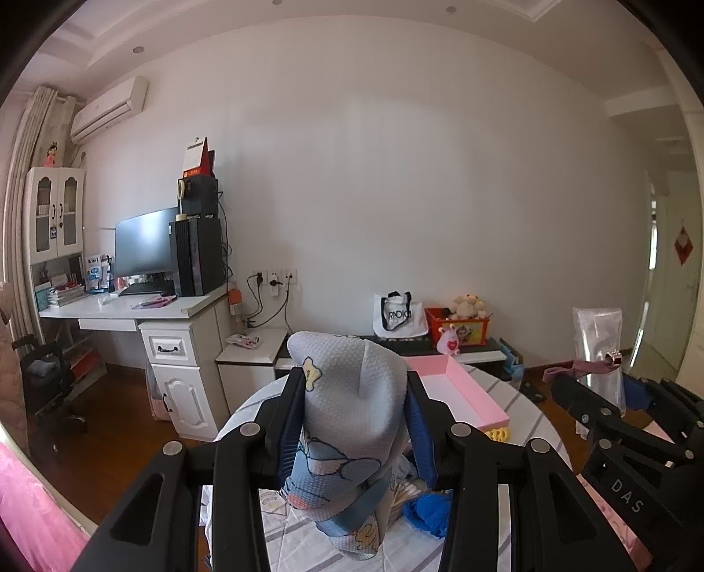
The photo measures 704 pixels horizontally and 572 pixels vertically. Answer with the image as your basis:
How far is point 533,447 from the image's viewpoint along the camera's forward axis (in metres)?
0.061

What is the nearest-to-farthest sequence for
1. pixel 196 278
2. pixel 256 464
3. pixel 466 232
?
pixel 256 464, pixel 196 278, pixel 466 232

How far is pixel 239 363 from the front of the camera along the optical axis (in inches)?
52.08

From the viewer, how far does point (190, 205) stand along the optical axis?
49.97 inches

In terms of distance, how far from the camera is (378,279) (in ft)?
5.385

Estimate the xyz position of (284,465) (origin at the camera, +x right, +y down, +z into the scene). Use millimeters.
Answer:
(-18, 43, 70)

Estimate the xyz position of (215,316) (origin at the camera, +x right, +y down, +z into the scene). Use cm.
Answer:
(-69.8, -0.1, 137.4)

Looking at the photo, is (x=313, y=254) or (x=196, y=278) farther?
(x=313, y=254)

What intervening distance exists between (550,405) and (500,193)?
4.497ft

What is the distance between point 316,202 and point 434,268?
813mm

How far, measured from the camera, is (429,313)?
1547 millimetres

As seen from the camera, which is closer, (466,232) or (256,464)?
(256,464)

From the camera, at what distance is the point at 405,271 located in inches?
64.24

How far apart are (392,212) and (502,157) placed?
0.894 m

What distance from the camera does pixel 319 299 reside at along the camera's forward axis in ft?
5.467

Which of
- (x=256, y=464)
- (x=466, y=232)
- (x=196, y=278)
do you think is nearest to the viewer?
(x=256, y=464)

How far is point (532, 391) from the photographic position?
1.417 metres

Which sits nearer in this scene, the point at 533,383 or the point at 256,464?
the point at 256,464

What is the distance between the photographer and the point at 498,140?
4.442 feet

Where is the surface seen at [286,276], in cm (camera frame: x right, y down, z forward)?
(-35.4, -24.0, 161.6)

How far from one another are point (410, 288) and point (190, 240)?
1309 millimetres

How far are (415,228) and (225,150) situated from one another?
1.260 meters

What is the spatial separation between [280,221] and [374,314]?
2.537 feet
